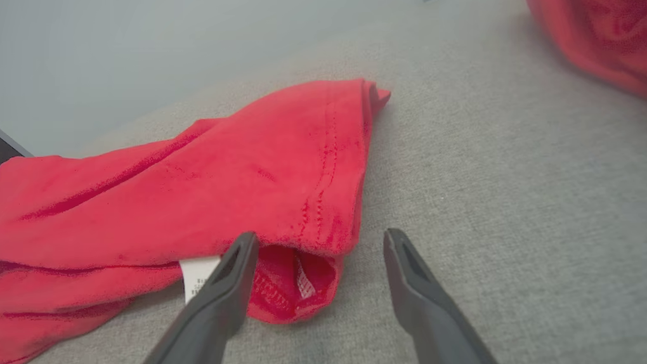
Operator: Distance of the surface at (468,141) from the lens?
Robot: Close to 5.9 inches.
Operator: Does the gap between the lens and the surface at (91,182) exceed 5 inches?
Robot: Yes.
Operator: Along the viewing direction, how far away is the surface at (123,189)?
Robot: Maybe 7.0 inches.
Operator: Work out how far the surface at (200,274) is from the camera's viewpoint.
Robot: Around 4.9 inches.
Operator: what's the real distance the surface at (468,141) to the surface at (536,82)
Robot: roughly 2.1 inches
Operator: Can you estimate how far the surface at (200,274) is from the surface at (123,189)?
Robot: Looks like 3.6 inches.
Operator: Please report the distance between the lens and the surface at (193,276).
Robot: Depth: 4.9 inches.
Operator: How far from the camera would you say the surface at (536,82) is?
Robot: I'd say 6.5 inches.
